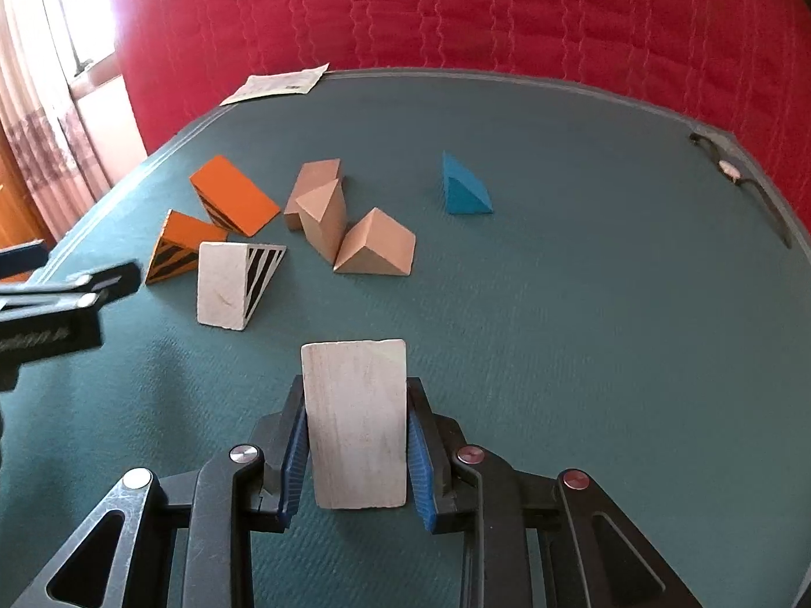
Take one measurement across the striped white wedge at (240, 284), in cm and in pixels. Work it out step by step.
Actual span: about 4.2 cm
Opposite edges: (237, 331), (243, 242)
Span in pixels = sqrt((243 - 237)^2 + (331 - 242)^2) = 89 px
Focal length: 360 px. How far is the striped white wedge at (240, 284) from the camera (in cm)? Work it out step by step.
Distance = focal length * actual span / span in pixels = 360 * 4.2 / 89 = 17.0 cm
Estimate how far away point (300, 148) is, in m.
0.289
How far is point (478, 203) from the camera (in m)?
0.188
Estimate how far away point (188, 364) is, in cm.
15.5
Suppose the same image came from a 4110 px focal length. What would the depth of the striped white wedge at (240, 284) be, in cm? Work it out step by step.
Distance = focal length * actual span / span in pixels = 4110 * 4.2 / 89 = 194.0 cm
